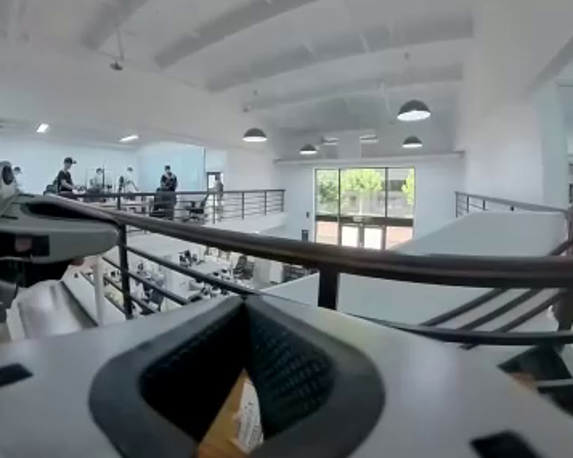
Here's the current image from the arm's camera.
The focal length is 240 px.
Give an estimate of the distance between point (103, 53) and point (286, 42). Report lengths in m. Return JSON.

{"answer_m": 3.22}

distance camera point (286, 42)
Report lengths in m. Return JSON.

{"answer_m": 3.42}

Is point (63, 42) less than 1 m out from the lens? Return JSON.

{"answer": false}

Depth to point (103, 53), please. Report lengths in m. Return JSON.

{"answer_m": 2.59}

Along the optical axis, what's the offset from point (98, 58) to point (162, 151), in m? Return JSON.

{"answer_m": 2.13}

